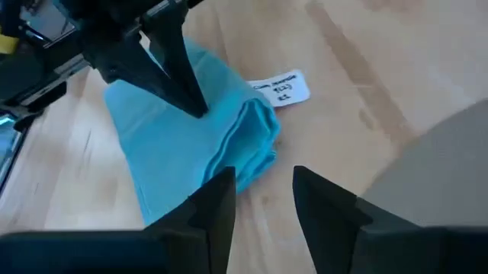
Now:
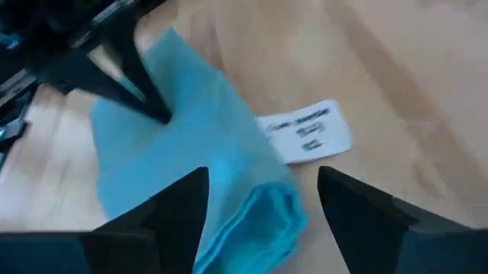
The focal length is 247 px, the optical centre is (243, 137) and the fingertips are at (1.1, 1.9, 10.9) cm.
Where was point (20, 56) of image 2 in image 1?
[79, 42]
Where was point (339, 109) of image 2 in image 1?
[303, 75]
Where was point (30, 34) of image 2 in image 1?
[93, 21]
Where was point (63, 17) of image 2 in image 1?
[122, 8]
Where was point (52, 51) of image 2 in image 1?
[109, 38]
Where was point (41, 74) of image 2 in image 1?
[96, 58]
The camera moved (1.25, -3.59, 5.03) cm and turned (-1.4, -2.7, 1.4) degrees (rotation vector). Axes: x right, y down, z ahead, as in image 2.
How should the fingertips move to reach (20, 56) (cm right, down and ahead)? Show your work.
Same point in image 1: (79, 42)
Lens distortion: small
Corrected for the turn = (79, 42) rotated by (1.4, 2.7, -1.4) degrees = (92, 42)
Parallax in x = 92 - 20 = 72 px
Pixels from centre = 92 - 243 = -151 px
Depth = (focal length * move right - pixels from centre * move ahead) / parallax = (247 * 1.25 - (-151) * 5.03) / 72 = (308.75 - (-759.53)) / 72 = 1068.28 / 72 = 14.8 cm
Right of the camera = (x - centre x) * depth / focal length = (20 - 243) * 14.8 / 247 = -13.4 cm
Down from the camera = (y - centre y) * depth / focal length = (56 - 137) * 14.8 / 247 = -4.9 cm
Offset = (right, down, depth) - fingertips = (-13.4, -4.9, 14.8) - (1.1, 1.9, 10.9) = (-14.5, -6.8, 3.9) cm
Would closing now pinch that exact spot? no
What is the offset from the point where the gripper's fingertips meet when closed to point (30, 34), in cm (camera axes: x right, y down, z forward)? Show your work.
Same point in image 1: (93, 21)
Lens distortion: small
Corrected for the turn = (93, 21) rotated by (1.4, 2.7, -1.4) degrees = (104, 20)
Parallax in x = 104 - 30 = 74 px
Pixels from centre = 104 - 243 = -139 px
Depth = (focal length * move right - pixels from centre * move ahead) / parallax = (247 * 1.25 - (-139) * 5.03) / 74 = (308.75 - (-699.17)) / 74 = 1007.92 / 74 = 13.6 cm
Right of the camera = (x - centre x) * depth / focal length = (30 - 243) * 13.6 / 247 = -11.7 cm
Down from the camera = (y - centre y) * depth / focal length = (34 - 137) * 13.6 / 247 = -5.7 cm
Offset = (right, down, depth) - fingertips = (-11.7, -5.7, 13.6) - (1.1, 1.9, 10.9) = (-12.8, -7.6, 2.7) cm
Would closing now pinch that exact spot? no
